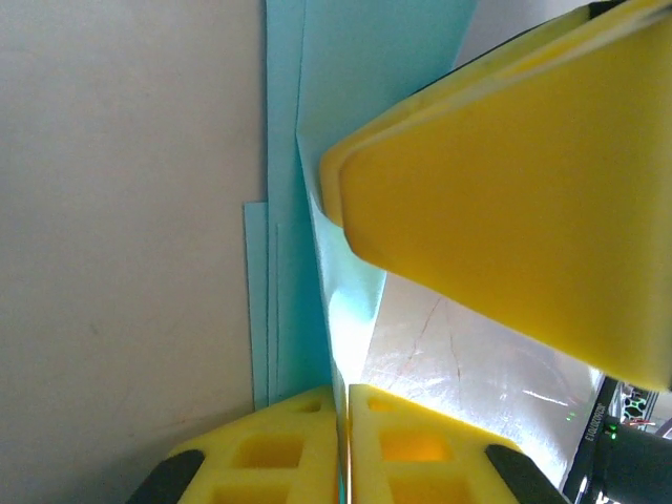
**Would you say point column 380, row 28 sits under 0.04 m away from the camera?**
nope

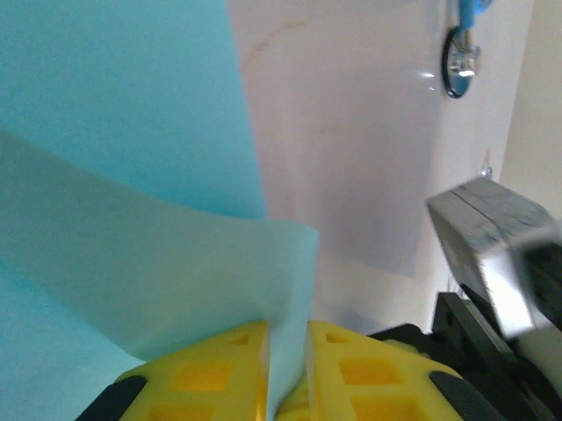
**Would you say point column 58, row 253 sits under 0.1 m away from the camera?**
yep

